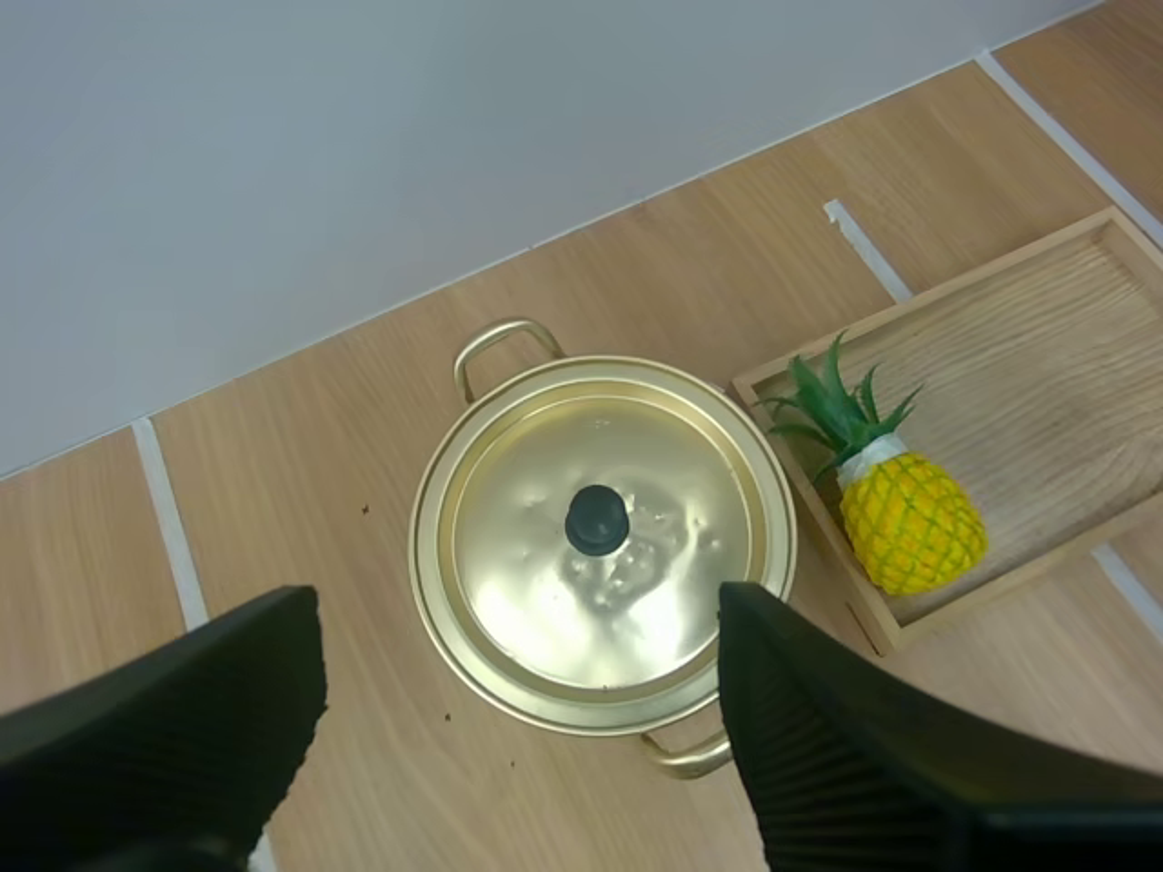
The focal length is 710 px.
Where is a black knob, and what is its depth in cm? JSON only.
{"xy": [596, 518], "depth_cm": 28.9}
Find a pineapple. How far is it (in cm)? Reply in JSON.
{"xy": [907, 518], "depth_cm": 31.6}
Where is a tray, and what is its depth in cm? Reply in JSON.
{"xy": [1073, 309], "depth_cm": 41.1}
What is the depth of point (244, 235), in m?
0.34
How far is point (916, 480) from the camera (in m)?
0.32
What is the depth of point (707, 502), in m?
0.32
